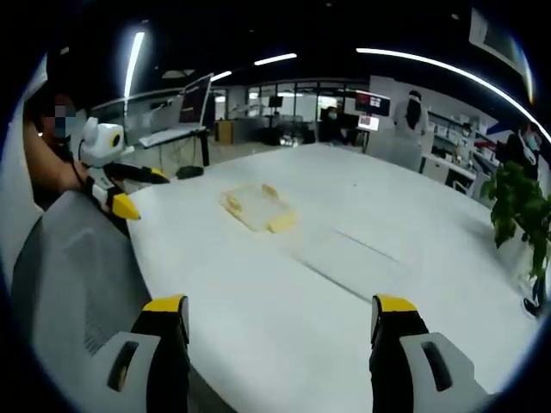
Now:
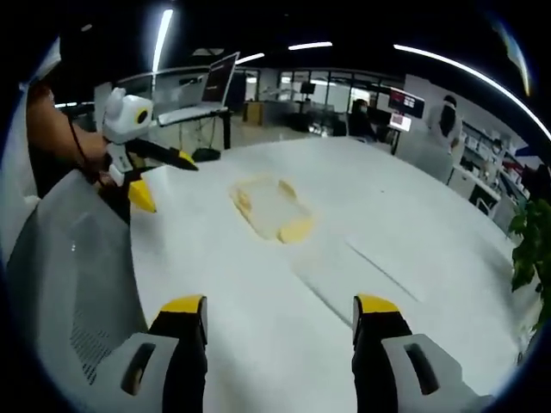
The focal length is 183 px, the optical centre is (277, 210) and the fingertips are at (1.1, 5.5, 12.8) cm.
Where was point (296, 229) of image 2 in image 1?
[281, 222]
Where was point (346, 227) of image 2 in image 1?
[327, 216]
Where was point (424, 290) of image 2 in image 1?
[412, 259]
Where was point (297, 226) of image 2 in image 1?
[282, 220]
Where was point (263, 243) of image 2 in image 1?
[254, 235]
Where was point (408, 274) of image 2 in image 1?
[393, 248]
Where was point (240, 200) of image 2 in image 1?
[230, 204]
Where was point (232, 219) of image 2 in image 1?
[222, 221]
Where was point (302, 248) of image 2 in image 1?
[290, 235]
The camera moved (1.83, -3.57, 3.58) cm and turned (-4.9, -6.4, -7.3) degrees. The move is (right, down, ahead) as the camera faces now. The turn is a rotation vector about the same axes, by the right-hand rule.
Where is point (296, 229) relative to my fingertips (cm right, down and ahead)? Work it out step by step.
Same point in image 1: (281, 222)
Lens distortion: small
With the camera's turn undone = (281, 222) rotated by (4.9, 6.4, 7.3) degrees = (301, 208)
Disparity in y = 208 - 229 = -21 px
Pixels from centre = 208 - 210 = -2 px
Depth = (focal length × move down - pixels from centre × move ahead) / disparity = (183 × (-3.57) - (-2) × 3.58) / (-21) = (-653.31 - (-7.16)) / (-21) = -646.15 / (-21) = 30.8 cm
Right of the camera = (x - centre x) × depth / focal length = (296 - 277) × 30.8 / 183 = 3.2 cm
Down from the camera = (y - centre y) × depth / focal length = (229 - 210) × 30.8 / 183 = 3.2 cm
From the fingertips = (right, down, depth) - fingertips = (3.2, 3.2, 30.8) - (1.1, 5.5, 12.8) = (2.1, -2.3, 18.0) cm
Would closing now pinch that exact spot? no
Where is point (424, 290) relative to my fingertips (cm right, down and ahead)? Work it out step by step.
Same point in image 1: (412, 259)
Lens distortion: too large to triangulate
Estimated depth ≈ 20.3 cm
Right of the camera ≈ 24.1 cm
Down from the camera ≈ 13.1 cm
From the fingertips = (right, down, depth) - fingertips = (24.1, 13.1, 20.3) - (1.1, 5.5, 12.8) = (23.0, 7.6, 7.5) cm
Would closing now pinch that exact spot? no
